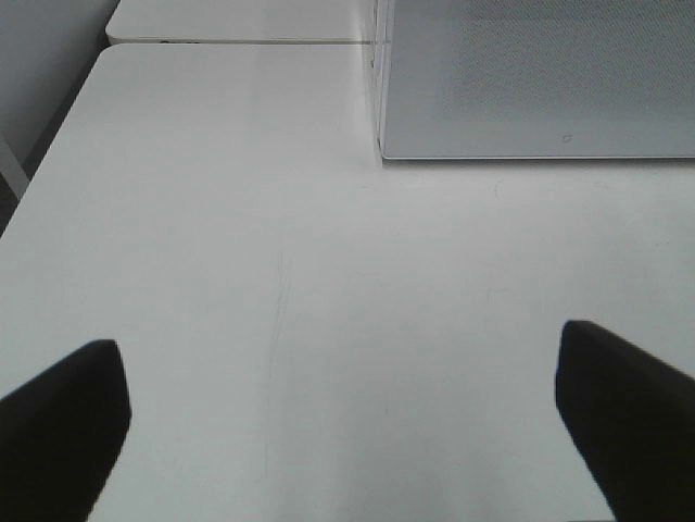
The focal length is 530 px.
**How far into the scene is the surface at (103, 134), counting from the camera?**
61.8 centimetres

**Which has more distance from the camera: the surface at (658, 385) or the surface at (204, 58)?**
The surface at (204, 58)

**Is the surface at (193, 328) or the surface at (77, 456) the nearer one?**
The surface at (77, 456)

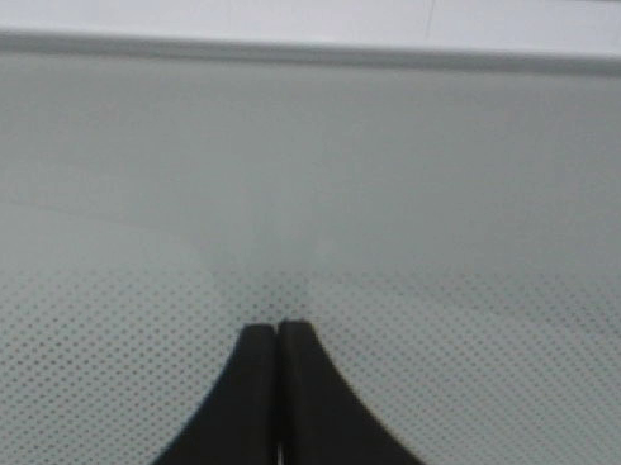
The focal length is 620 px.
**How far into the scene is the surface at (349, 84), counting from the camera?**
11.5 centimetres

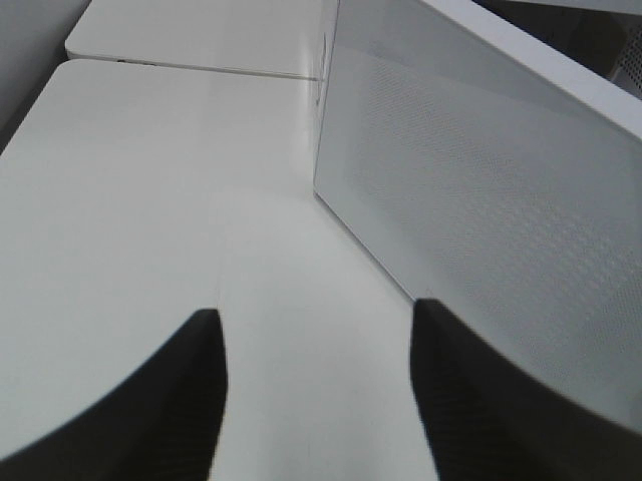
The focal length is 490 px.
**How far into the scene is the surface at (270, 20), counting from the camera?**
82.0 centimetres

